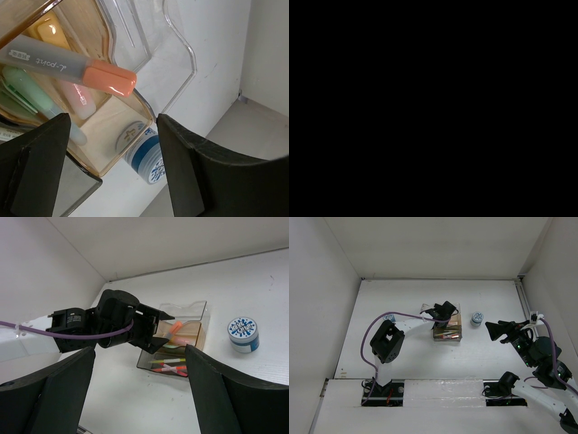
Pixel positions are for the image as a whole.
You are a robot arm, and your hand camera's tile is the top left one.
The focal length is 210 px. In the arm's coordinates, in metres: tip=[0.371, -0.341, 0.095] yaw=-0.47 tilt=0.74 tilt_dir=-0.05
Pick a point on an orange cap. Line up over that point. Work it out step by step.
Orange cap: at (108, 77)
Where the gripper would land: (62, 73)
Offset right in the picture ≈ 0.012 m
Offset up in the picture ≈ 0.016 m
Picture right, in the arm's axes = (cos(yaw), sin(yaw)) = (cos(-0.47), sin(-0.47)) = (0.892, -0.453)
Picture up, in the arm's axes = (-sin(yaw), cos(yaw)) = (0.453, 0.892)
Move = offset right × picture right + offset up × picture up = 0.012 × (0.892, -0.453) + 0.016 × (0.453, 0.892) = (0.018, 0.009) m
New position = tip + move = (0.371, -0.341) + (0.018, 0.009) = (0.389, -0.332) m
Length of the move = √(0.018² + 0.009²) = 0.02012 m
Lined up before the move (within 0.02 m)? 0.02012 ≥ 0.02, so no
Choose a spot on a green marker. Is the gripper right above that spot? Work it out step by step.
Green marker: at (30, 87)
Where the gripper would land: (62, 73)
Offset right in the picture ≈ -0.037 m
Offset up in the picture ≈ 0.010 m, ignoring height (the point only appears below the landing spot because of the viewpoint)
Picture right, in the arm's axes = (cos(yaw), sin(yaw)) = (cos(-0.47), sin(-0.47)) = (0.892, -0.453)
Picture up, in the arm's axes = (-sin(yaw), cos(yaw)) = (0.453, 0.892)
Move = offset right × picture right + offset up × picture up = -0.037 × (0.892, -0.453) + 0.010 × (0.453, 0.892) = (-0.028, 0.026) m
New position = tip + move = (0.371, -0.341) + (-0.028, 0.026) = (0.343, -0.315) m
Length of the move = √((-0.028)² + 0.026²) = 0.038 m
Lined up (within 0.02 m)? 0.038 ≥ 0.02, so no
